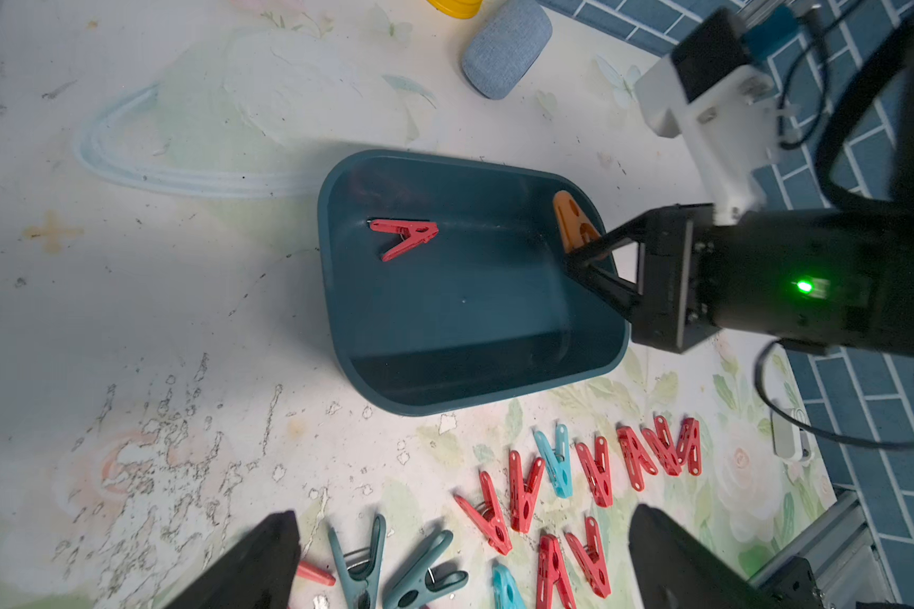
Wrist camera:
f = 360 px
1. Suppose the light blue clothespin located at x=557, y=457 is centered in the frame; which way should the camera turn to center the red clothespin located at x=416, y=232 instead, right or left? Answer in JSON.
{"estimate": "left"}
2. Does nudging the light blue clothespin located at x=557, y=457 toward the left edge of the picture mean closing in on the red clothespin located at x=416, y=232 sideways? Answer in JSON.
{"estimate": "yes"}
